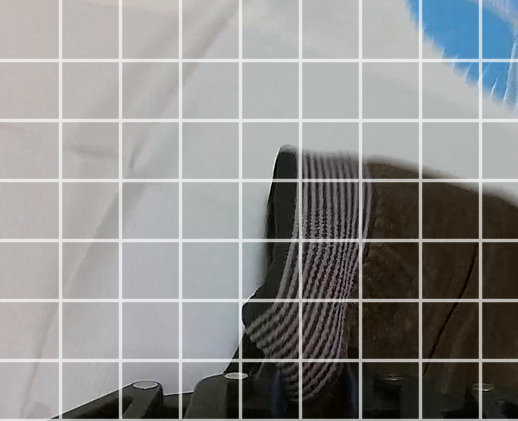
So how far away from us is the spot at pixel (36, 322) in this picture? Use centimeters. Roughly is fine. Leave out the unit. 24
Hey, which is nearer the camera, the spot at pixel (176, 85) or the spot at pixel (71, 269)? spot at pixel (71, 269)
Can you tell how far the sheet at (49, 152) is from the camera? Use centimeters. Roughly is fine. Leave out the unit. 28
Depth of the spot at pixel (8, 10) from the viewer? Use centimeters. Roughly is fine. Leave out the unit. 35
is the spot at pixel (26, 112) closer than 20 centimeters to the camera no
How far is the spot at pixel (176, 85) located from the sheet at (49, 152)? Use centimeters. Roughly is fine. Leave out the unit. 11
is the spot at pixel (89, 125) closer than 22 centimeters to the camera no
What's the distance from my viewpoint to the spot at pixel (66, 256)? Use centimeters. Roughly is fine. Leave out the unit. 25
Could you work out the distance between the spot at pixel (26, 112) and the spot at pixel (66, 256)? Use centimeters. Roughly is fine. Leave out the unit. 13
